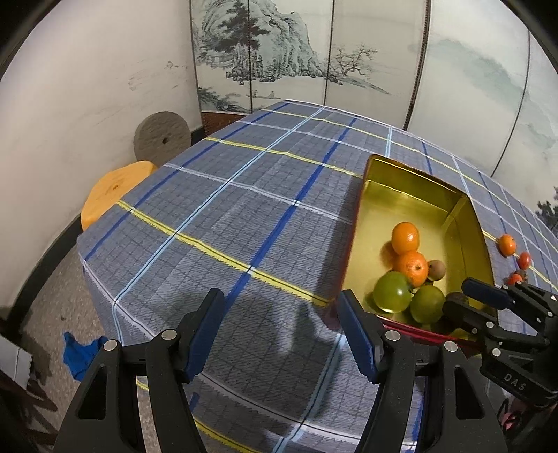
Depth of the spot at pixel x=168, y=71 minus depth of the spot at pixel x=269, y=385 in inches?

The spot at pixel x=168, y=71 is more remote from the camera than the spot at pixel x=269, y=385 by 35.1 inches.

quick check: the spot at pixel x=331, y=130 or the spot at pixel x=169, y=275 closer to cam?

Comparing the spot at pixel x=331, y=130 with the spot at pixel x=169, y=275, the nearer to the camera is the spot at pixel x=169, y=275.

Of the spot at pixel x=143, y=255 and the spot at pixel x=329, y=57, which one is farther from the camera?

Ranking the spot at pixel x=329, y=57 and the spot at pixel x=143, y=255 by depth, the farther comes out as the spot at pixel x=329, y=57.

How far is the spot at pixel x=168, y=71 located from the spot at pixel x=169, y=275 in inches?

The 3D distance between the spot at pixel x=168, y=71 and the spot at pixel x=169, y=275 comes to 63.1 inches.

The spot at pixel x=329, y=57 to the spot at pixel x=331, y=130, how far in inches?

distance from the spot at pixel x=329, y=57 to the spot at pixel x=331, y=130 is roughly 30.7 inches

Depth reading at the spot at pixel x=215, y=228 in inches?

The image puts the spot at pixel x=215, y=228 at a depth of 9.2 inches.

